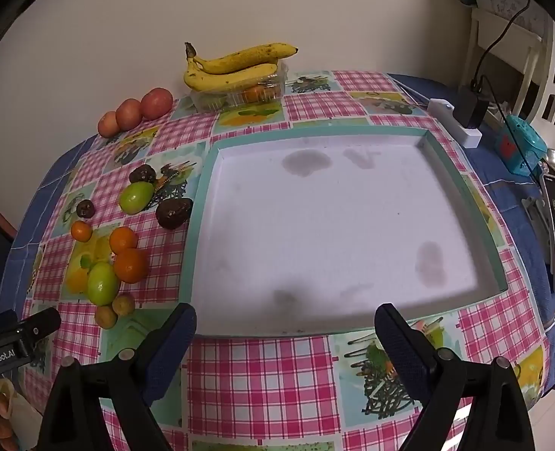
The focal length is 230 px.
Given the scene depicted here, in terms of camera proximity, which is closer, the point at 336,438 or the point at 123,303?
the point at 336,438

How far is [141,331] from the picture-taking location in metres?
0.186

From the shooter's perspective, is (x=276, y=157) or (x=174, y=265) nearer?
(x=174, y=265)

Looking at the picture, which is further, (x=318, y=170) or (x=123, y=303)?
(x=318, y=170)

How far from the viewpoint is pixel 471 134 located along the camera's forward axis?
257mm

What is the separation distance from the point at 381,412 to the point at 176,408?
0.168 meters

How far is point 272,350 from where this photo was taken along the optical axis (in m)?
0.167

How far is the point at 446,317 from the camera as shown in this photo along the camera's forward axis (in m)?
0.155

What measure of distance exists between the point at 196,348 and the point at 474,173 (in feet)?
1.328

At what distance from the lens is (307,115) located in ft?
1.079

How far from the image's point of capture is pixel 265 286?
0.197 metres

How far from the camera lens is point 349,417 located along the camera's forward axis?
123 mm

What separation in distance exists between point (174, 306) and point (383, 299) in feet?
0.627

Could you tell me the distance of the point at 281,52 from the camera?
341mm

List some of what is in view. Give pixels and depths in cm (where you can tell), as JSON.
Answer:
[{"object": "clear plastic box", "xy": [243, 92]}, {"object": "black adapter", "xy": [464, 112], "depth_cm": 25.0}, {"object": "teal toy", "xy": [521, 146]}]

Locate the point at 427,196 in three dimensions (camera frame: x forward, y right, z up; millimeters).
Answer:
(225, 170, 36)

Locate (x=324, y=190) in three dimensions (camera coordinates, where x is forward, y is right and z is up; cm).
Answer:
(24.6, 5.0, 3.8)

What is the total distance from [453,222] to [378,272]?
11.3 cm
